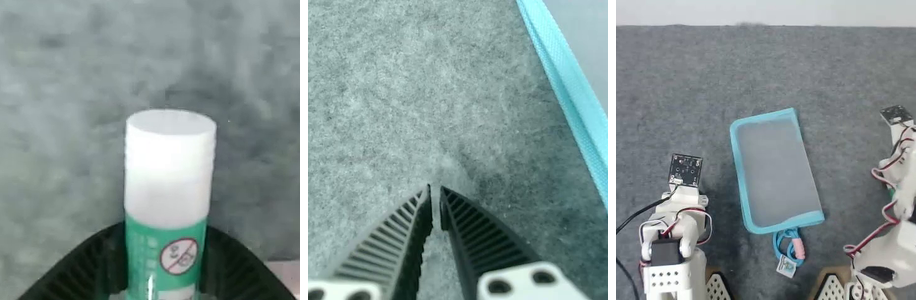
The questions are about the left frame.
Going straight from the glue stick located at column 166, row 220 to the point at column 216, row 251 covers 20 millimetres.
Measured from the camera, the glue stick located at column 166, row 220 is 103 millimetres away.
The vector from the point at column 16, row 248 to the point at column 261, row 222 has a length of 70 millimetres.
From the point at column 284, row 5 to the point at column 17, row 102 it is 71 millimetres.
